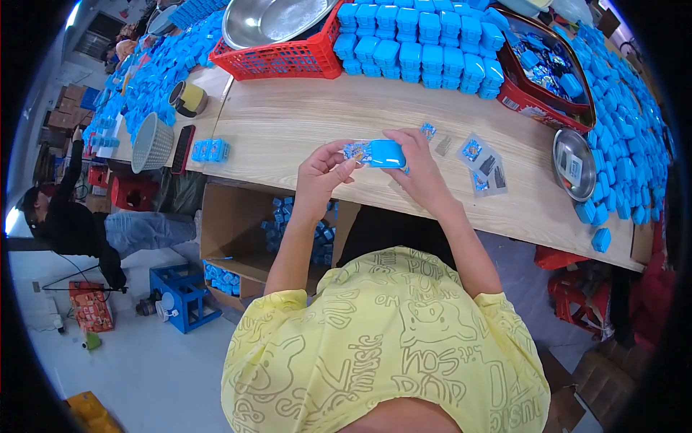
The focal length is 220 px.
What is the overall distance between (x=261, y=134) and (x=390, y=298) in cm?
46.2

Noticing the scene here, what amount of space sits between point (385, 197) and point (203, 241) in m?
0.834

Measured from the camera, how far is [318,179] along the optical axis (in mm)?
310

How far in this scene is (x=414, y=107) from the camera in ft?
1.363

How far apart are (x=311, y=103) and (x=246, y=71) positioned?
9.96 inches

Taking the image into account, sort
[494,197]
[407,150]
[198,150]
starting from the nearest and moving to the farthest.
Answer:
1. [407,150]
2. [494,197]
3. [198,150]

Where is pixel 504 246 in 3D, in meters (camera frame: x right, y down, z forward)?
(0.890, 0.174, 0.999)

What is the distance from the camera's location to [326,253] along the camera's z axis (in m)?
1.127

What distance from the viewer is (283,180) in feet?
1.572

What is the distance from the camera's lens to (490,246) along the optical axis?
3.372ft

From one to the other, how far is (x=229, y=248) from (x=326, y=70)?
0.938 metres

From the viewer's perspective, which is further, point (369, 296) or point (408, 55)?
point (408, 55)

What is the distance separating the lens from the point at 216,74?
0.565 metres

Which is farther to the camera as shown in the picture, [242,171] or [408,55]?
[242,171]

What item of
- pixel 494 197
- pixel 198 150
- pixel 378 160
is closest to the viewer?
pixel 378 160

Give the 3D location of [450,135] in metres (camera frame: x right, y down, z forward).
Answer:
(0.215, -0.163, 0.394)

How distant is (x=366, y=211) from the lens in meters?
0.548

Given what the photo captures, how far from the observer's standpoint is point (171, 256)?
4.572 ft

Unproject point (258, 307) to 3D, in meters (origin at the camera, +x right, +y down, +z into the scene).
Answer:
(-0.147, 0.156, 0.332)

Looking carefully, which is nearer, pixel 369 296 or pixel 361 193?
pixel 369 296

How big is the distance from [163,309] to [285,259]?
4.682 feet

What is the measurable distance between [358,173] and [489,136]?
29.6 cm

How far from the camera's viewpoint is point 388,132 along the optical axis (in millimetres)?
294
